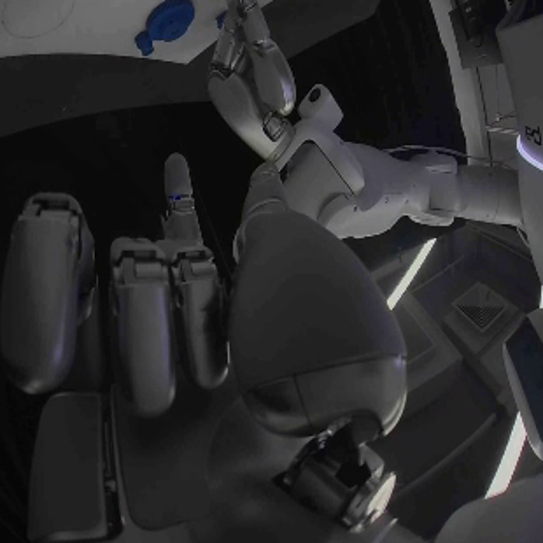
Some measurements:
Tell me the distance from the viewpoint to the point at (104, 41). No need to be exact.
Roughly 16 cm.
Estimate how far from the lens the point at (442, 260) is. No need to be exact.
About 227 cm.
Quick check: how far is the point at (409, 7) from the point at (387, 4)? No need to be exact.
~14 cm
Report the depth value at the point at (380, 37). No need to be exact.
Around 111 cm.
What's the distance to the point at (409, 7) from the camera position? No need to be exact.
It's 99 cm away.
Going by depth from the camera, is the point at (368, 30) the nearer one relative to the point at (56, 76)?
no
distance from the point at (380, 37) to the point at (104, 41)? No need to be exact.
They're about 164 cm apart.
